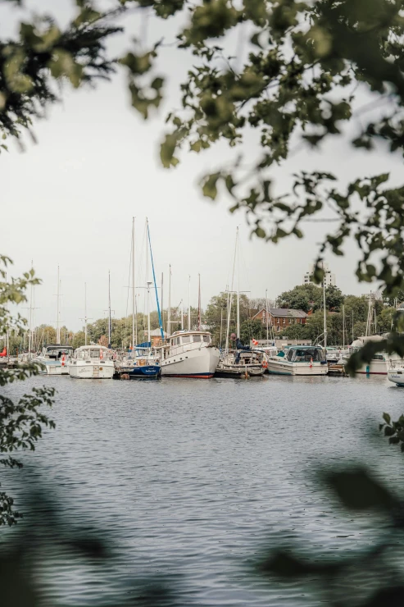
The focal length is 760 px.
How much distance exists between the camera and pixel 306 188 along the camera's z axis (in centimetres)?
399

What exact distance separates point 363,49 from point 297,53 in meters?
2.17

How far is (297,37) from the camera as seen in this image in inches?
122

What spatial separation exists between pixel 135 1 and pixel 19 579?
2372 millimetres

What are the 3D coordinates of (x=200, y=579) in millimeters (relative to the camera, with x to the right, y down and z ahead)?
(-26, 4407, 12186)

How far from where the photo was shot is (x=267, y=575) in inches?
48.4

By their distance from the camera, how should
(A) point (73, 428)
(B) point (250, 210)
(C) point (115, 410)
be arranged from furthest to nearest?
1. (C) point (115, 410)
2. (A) point (73, 428)
3. (B) point (250, 210)

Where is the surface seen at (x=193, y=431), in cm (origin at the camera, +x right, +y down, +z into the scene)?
(-38, 589, 3497)

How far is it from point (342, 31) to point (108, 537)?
0.94m

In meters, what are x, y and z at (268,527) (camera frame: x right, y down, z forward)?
(1.33, 4.50, 15.31)

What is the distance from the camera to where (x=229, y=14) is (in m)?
2.75

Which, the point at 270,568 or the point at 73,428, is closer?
the point at 270,568

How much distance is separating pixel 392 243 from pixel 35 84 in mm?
2160

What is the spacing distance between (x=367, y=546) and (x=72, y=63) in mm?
1980

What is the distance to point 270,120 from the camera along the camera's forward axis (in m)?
2.34

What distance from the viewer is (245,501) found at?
18400 millimetres

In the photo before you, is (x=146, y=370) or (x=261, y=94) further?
(x=146, y=370)

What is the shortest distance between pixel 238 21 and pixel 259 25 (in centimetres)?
10

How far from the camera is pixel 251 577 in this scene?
1.29 meters

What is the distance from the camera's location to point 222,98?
311 cm

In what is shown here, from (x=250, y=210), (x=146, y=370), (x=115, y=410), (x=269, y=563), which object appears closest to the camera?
(x=269, y=563)

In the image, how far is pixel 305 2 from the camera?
3005 mm

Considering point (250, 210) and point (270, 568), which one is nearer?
point (270, 568)
